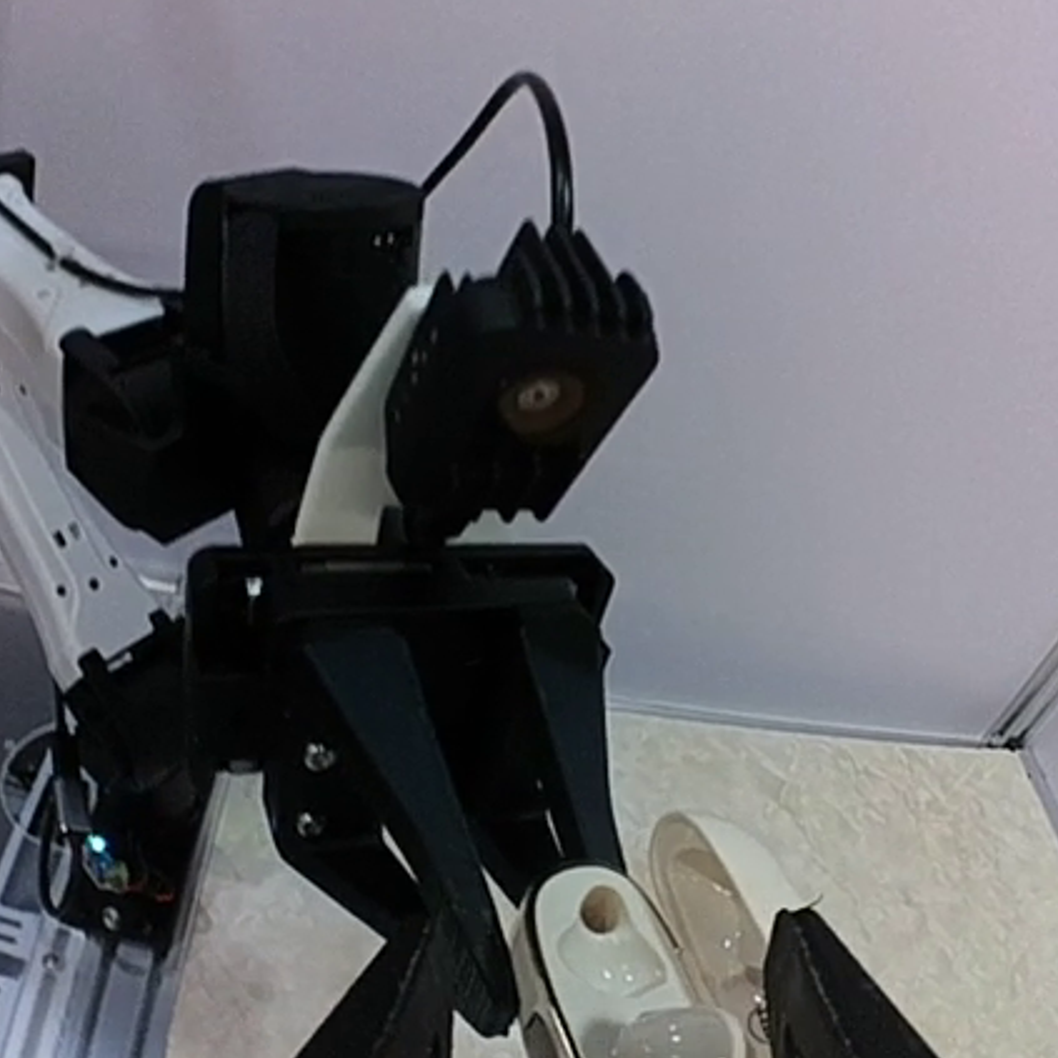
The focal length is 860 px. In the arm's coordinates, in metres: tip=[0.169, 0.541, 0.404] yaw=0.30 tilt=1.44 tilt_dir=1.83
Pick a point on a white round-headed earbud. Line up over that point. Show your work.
White round-headed earbud: pixel (676, 1056)
Spot straight below the gripper: (559, 1029)
Offset right in the picture ≈ 0.014 m
Offset up in the picture ≈ -0.005 m
Picture right, in the arm's axes = (cos(yaw), sin(yaw)) = (cos(0.30), sin(0.30)) = (0.955, 0.296)
Picture up, in the arm's axes = (-sin(yaw), cos(yaw)) = (-0.296, 0.955)
Move = offset right × picture right + offset up × picture up = 0.014 × (0.955, 0.296) + (-0.005) × (-0.296, 0.955) = (0.015, -0.001) m
New position = tip + move = (0.169, 0.541) + (0.015, -0.001) = (0.184, 0.540) m
Distance to move = √(0.015² + (-0.001)²) = 0.015 m
Already lined up (within 0.02 m)? 0.015 < 0.02, so yes
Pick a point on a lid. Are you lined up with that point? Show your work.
Lid: pixel (721, 881)
Spot straight below the gripper: (559, 1029)
Offset right in the picture ≈ 0.021 m
Offset up in the picture ≈ 0.021 m
Picture right, in the arm's axes = (cos(yaw), sin(yaw)) = (cos(0.30), sin(0.30)) = (0.955, 0.296)
Picture up, in the arm's axes = (-sin(yaw), cos(yaw)) = (-0.296, 0.955)
Move = offset right × picture right + offset up × picture up = 0.021 × (0.955, 0.296) + 0.021 × (-0.296, 0.955) = (0.014, 0.026) m
New position = tip + move = (0.169, 0.541) + (0.014, 0.026) = (0.183, 0.567) m
Distance to move = √(0.014² + 0.026²) = 0.030 m
Lined up (within 0.02 m)? 0.030 ≥ 0.02, so no
